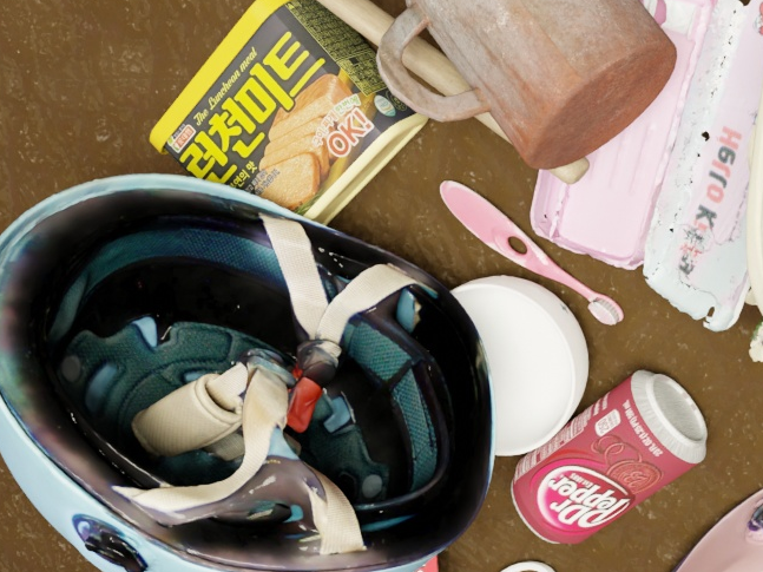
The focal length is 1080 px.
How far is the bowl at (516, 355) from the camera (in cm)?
64.8
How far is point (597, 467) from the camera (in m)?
0.613
